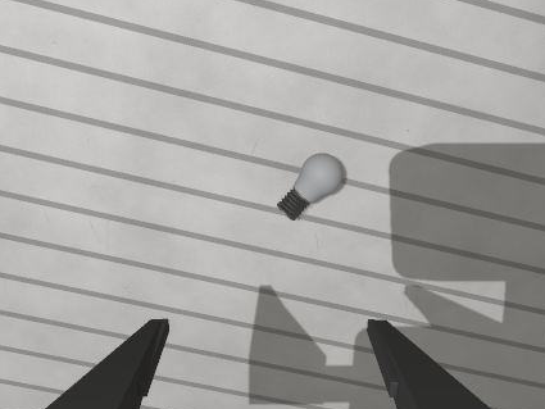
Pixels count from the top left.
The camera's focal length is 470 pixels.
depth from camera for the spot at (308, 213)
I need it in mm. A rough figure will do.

273 mm

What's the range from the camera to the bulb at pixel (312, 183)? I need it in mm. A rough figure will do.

247 mm

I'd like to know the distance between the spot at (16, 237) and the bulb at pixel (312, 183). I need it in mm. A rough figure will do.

175 mm

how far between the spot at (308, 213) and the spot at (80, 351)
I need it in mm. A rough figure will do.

171 mm

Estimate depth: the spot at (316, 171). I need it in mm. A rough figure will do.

244 mm

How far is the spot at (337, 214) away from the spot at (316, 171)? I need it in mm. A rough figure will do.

40 mm

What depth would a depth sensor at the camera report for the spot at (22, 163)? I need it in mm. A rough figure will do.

261 mm

